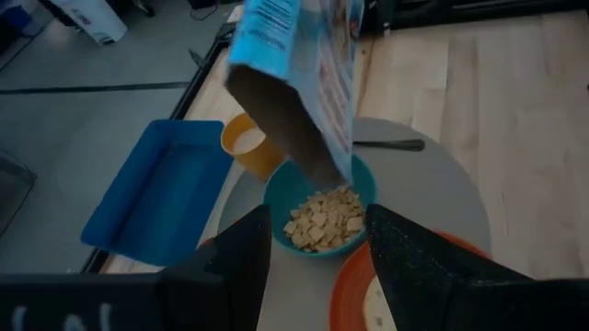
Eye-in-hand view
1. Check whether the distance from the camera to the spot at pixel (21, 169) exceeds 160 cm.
yes
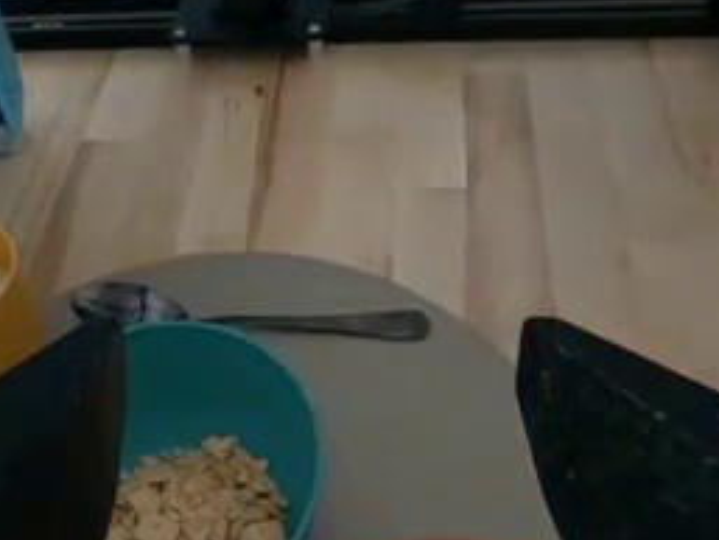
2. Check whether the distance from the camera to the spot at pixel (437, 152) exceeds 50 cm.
yes
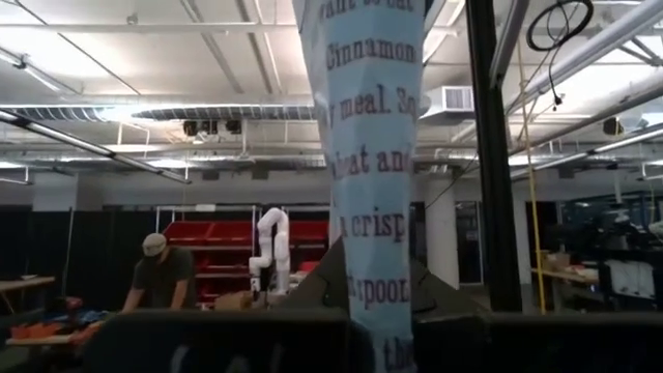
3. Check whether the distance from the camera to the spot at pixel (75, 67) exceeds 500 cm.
no
